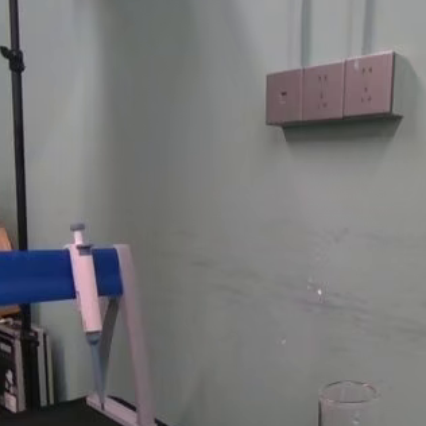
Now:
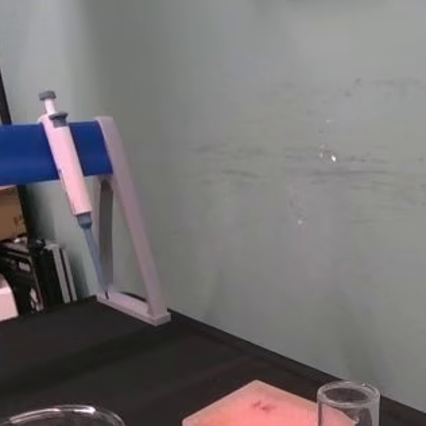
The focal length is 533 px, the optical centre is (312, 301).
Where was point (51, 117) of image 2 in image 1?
[78, 247]
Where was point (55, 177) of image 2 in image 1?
[72, 297]
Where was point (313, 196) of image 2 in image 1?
[298, 321]
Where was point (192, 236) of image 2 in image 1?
[178, 340]
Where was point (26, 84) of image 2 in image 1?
[40, 179]
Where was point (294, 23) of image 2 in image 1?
[295, 174]
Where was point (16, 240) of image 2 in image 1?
[1, 320]
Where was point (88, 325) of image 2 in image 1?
out of view
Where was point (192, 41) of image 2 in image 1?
[202, 171]
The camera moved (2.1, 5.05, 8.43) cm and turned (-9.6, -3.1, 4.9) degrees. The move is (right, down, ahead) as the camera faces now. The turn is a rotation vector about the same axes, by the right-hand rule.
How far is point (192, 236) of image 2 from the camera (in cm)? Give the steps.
Match in image 1: (178, 340)
Lens distortion: small
With the camera's turn undone = (178, 340) rotated by (9.6, 3.1, -4.9) degrees = (208, 261)
Shift in y = 261 - 236 = 25 px
Pixels from centre = 261 - 301 = -40 px
Depth = (focal length * move down - pixels from centre * move ahead) / shift = (533 * 5.05 - (-40) * 8.43) / 25 = (2691.65 - (-337.2)) / 25 = 3028.85 / 25 = 121.2 cm
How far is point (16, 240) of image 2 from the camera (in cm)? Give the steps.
Match in image 1: (1, 320)
Lens distortion: small
With the camera's turn undone = (1, 320) rotated by (9.6, 3.1, -4.9) degrees = (36, 256)
Shift in x = 36 - 16 = 20 px
Pixels from centre = 36 - 312 = -276 px
Depth = (focal length * move right - pixels from centre * move ahead) / shift = (533 * 2.1 - (-276) * 8.43) / 20 = (1119.3 - (-2326.68)) / 20 = 3445.98 / 20 = 172.3 cm
